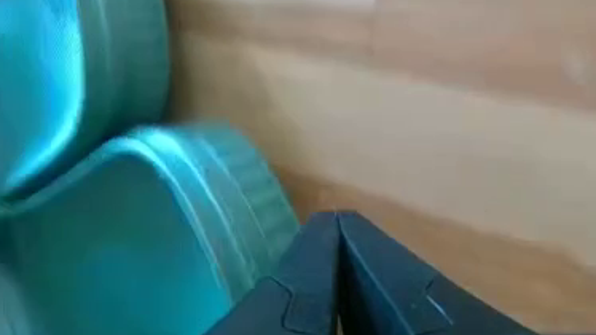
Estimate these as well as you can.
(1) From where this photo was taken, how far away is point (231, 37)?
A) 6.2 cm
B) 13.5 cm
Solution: B)
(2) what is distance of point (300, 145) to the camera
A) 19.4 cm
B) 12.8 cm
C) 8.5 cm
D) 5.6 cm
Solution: B)
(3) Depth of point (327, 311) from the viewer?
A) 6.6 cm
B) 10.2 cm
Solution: A)
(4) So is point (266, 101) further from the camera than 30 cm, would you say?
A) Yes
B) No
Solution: B)
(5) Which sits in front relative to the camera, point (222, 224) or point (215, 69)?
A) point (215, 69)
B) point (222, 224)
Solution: B)
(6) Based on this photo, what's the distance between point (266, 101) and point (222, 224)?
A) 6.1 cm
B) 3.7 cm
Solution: B)
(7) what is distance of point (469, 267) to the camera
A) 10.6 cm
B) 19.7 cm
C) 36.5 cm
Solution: A)
